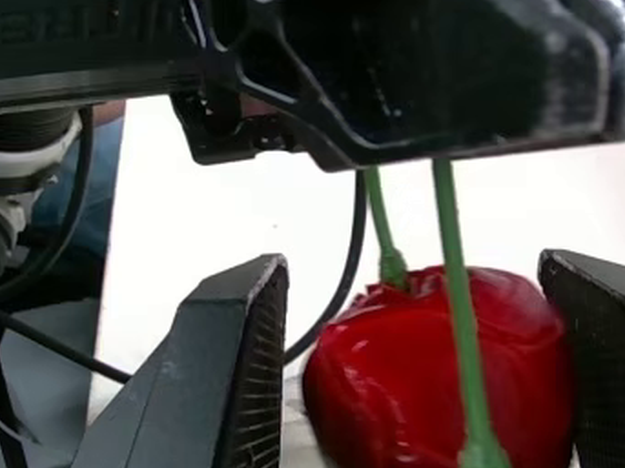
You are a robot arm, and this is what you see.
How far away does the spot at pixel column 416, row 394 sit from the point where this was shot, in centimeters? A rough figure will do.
8 cm

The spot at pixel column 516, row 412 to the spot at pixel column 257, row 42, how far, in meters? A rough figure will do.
0.05 m

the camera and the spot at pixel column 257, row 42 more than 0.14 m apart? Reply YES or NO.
NO

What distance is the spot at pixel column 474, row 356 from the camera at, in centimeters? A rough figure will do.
7 cm

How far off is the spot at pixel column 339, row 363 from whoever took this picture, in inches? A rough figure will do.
3 in

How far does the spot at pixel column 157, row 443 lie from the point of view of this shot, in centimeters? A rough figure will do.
6 cm

